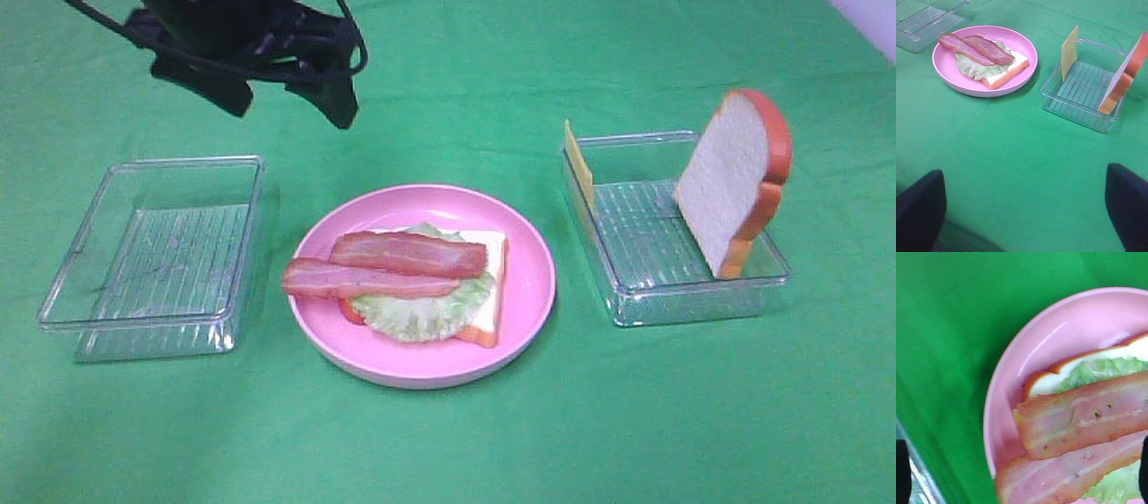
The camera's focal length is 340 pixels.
How far would my fingertips travel in a straight line to get to the bacon at pixel (1101, 412) (mm)? A rough figure will do. 140
